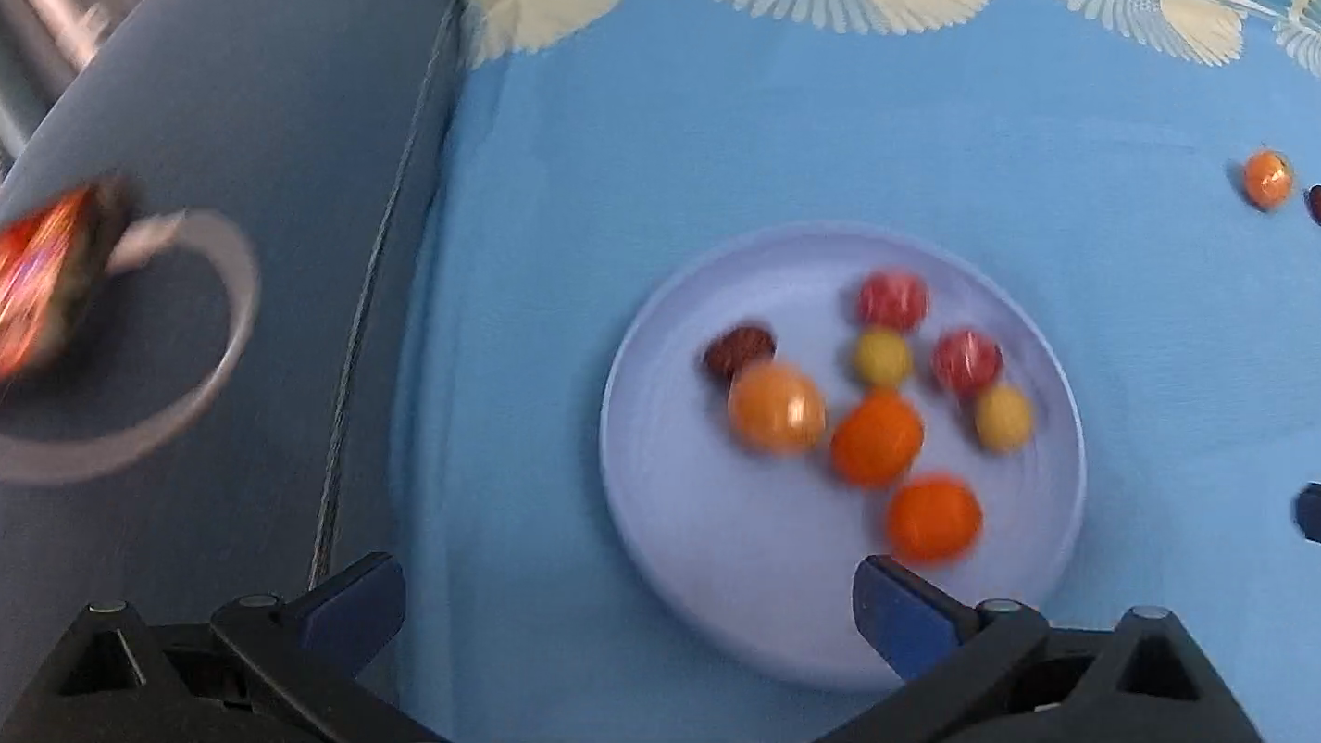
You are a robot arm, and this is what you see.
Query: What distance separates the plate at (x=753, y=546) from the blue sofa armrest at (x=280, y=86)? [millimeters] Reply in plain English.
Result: The actual distance between the plate at (x=753, y=546) and the blue sofa armrest at (x=280, y=86) is close to 279 mm.
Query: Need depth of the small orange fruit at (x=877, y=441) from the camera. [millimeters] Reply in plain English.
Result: The camera depth at the small orange fruit at (x=877, y=441) is 246 mm.
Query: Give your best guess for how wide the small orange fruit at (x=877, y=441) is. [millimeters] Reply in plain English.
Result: The small orange fruit at (x=877, y=441) is approximately 38 mm in width.
